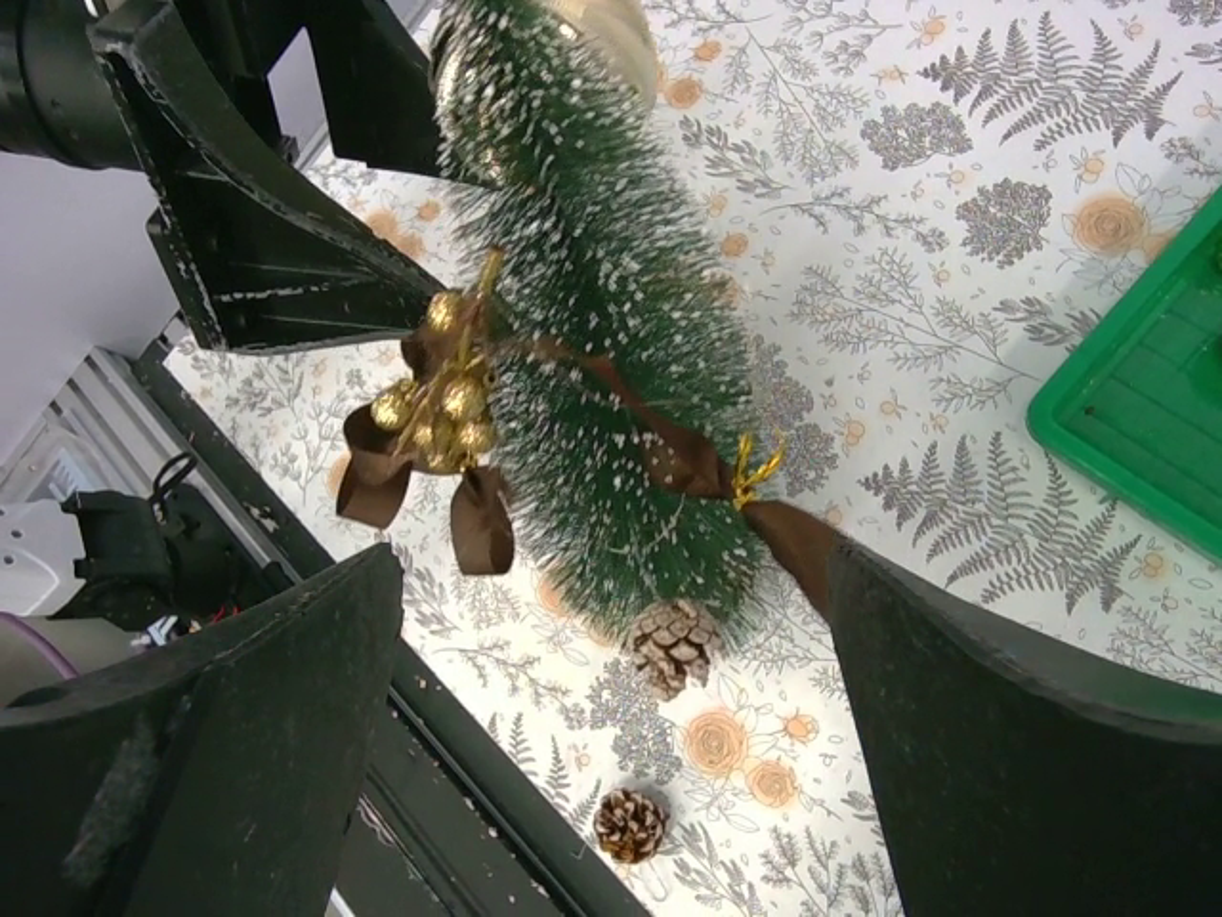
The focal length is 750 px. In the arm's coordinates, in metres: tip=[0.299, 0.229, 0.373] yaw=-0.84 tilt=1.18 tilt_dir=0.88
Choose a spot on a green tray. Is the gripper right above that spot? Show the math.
Green tray: pixel (1131, 409)
Spot straight below the gripper: (798, 645)
Gap right in the picture ~ 0.205 m
Gap up in the picture ~ 0.132 m
Picture right, in the arm's axes = (cos(yaw), sin(yaw)) = (cos(-0.84), sin(-0.84)) = (0.667, -0.745)
Picture up, in the arm's axes = (-sin(yaw), cos(yaw)) = (0.745, 0.667)
Move = gap right * picture right + gap up * picture up = 0.205 * (0.667, -0.745) + 0.132 * (0.745, 0.667) = (0.235, -0.065) m
Target = tip + move = (0.299, 0.229) + (0.235, -0.065) = (0.534, 0.164) m
Length of the move = sqrt(0.235**2 + (-0.065)**2) = 0.244 m
Lined up (within 0.02 m)? 0.244 >= 0.02, so no
